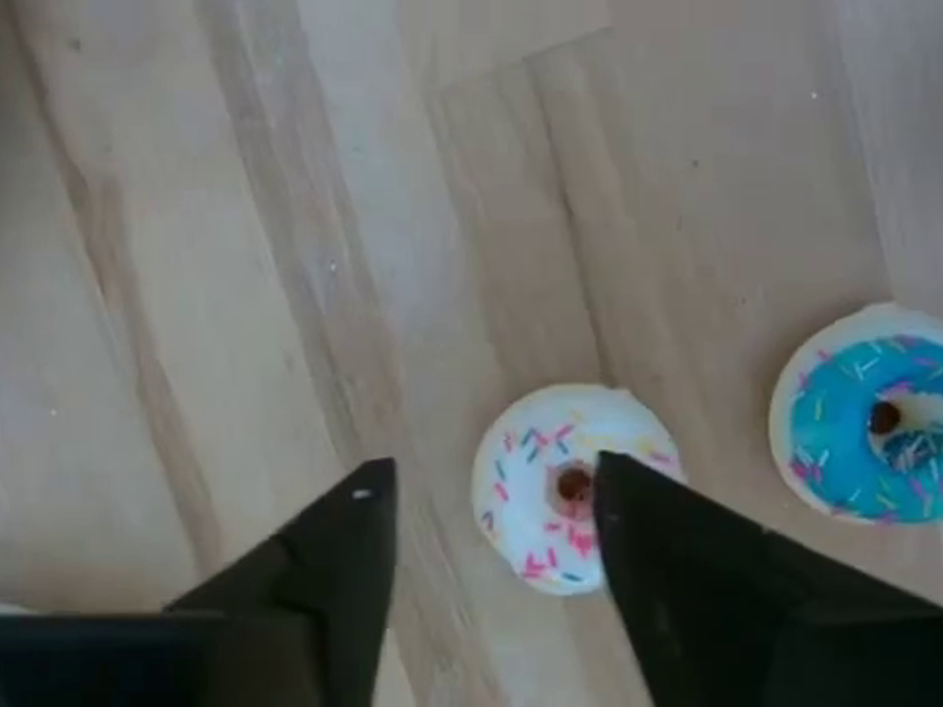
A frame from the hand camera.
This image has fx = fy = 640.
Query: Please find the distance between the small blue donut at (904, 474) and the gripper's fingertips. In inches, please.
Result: 3.8 in
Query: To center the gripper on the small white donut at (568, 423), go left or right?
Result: right
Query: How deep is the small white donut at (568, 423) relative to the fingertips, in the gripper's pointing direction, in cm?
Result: 3.8 cm
